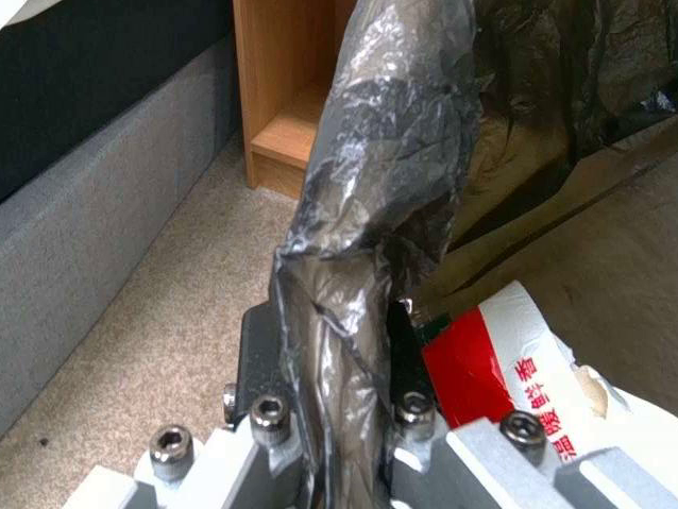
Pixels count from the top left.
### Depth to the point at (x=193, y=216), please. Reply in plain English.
Maybe 70.1cm.

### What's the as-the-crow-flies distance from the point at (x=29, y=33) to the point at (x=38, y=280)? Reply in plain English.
Estimated: 16.2cm.

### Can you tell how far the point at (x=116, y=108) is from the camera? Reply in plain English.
Roughly 51.3cm.

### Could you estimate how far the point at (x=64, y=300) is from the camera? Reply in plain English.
Estimated at 48.8cm.

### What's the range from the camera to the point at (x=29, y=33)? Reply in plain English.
Close to 39.0cm.

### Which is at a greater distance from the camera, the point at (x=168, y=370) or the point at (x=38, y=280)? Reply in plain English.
The point at (x=168, y=370), I'd say.

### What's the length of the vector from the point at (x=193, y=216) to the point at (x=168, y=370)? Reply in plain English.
Somewhere around 20.2cm.

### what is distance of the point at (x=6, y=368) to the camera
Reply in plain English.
The camera is 43.5cm from the point at (x=6, y=368).

